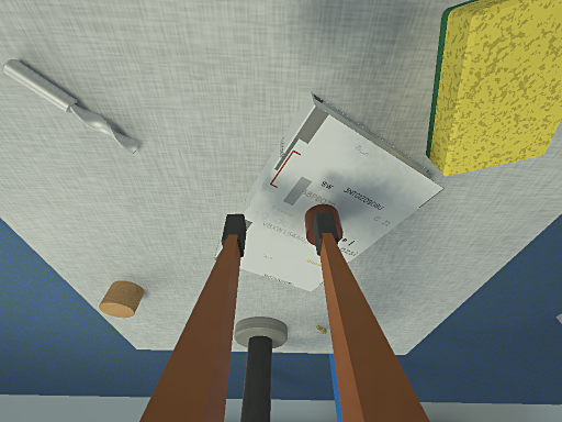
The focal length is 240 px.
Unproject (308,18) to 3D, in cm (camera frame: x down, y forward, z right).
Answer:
(-10.9, 13.5, 1.6)

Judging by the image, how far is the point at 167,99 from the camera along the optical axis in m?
0.165

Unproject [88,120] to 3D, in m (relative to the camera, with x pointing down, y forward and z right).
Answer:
(-0.063, 0.166, -0.134)

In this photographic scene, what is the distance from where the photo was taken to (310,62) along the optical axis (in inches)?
5.87

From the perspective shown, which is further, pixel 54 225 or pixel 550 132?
pixel 54 225

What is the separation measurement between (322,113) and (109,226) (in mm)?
242

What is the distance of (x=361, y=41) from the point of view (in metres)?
0.142

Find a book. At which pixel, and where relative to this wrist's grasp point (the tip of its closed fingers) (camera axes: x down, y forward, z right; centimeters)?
(330, 179), offset (-2.9, 4.3, 3.7)

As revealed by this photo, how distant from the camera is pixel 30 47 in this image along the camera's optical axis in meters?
0.146

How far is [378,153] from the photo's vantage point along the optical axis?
0.162 meters

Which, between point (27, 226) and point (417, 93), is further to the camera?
point (27, 226)

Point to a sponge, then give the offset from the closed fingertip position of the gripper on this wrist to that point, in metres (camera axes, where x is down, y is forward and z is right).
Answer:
(495, 84), offset (-0.074, -0.005, 0.115)

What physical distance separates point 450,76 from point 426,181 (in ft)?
0.226

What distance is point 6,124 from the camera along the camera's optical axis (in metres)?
0.178

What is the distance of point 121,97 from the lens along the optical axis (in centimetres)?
16.4

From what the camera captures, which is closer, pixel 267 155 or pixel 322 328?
pixel 267 155

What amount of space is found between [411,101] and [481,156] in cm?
5.8

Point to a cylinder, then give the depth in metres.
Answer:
[310, 221], 0.185 metres

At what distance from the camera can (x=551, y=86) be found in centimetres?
12.9

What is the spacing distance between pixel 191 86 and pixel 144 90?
0.033 metres
